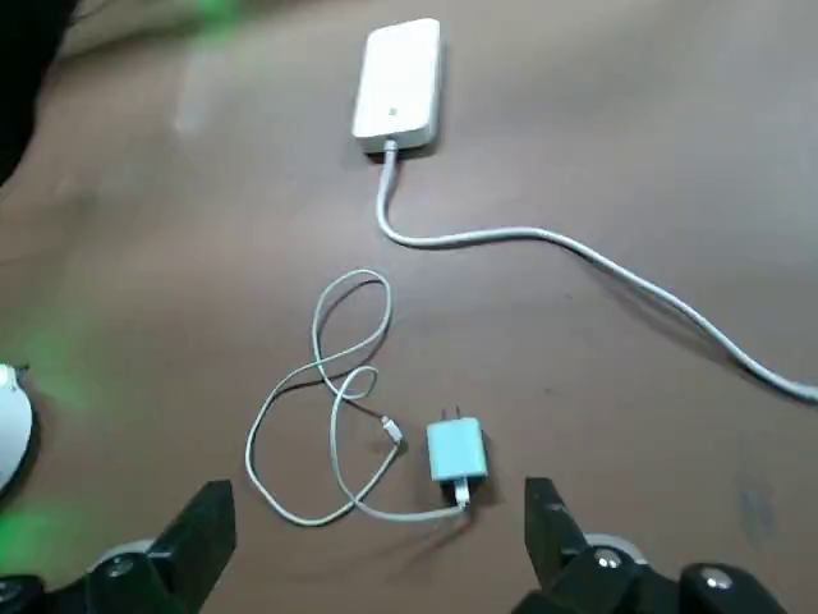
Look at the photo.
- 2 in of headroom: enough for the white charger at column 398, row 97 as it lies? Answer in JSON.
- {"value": true}
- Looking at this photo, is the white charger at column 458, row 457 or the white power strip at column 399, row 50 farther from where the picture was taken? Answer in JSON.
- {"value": "white power strip"}
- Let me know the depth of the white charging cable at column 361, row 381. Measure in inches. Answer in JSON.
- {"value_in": 17.9}
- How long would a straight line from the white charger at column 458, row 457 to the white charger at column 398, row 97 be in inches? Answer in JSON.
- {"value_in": 15.7}
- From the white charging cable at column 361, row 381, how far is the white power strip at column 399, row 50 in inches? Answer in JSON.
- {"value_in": 15.9}
